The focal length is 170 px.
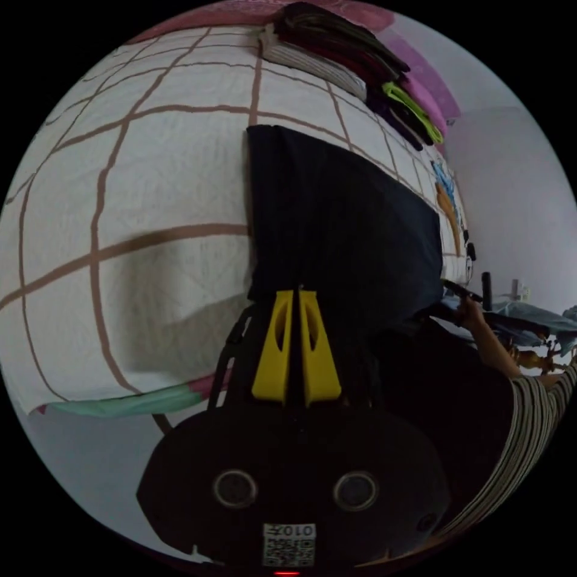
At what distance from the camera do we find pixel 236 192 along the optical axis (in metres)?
0.160

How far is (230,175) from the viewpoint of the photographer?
156mm

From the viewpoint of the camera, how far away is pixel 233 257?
0.163 m

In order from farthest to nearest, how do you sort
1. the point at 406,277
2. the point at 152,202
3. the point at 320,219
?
the point at 406,277 > the point at 320,219 > the point at 152,202

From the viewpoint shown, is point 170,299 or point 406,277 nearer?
point 170,299

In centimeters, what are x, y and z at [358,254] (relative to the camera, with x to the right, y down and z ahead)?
(9.9, -4.8, 22.8)

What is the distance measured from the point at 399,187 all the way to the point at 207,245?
401mm

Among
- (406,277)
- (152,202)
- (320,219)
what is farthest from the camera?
(406,277)

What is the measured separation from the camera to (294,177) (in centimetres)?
17.3

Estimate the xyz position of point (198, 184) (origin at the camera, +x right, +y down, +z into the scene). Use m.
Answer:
(-0.093, -0.107, 0.142)

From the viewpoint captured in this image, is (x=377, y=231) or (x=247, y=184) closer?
(x=247, y=184)

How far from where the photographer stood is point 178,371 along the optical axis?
0.506 ft

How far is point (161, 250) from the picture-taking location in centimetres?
13.0

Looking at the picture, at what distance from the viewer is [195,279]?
0.482 ft

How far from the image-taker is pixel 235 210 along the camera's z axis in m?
0.160

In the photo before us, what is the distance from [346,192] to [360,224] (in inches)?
2.03

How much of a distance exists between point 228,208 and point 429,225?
51.5 centimetres

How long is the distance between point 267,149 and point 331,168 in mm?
95

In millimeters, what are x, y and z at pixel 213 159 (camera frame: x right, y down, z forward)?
(-83, -143, 146)

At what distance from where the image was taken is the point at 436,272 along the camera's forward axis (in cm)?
38.0

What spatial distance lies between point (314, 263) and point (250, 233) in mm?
84

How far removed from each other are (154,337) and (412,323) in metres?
0.870

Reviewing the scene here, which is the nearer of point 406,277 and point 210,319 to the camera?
point 210,319
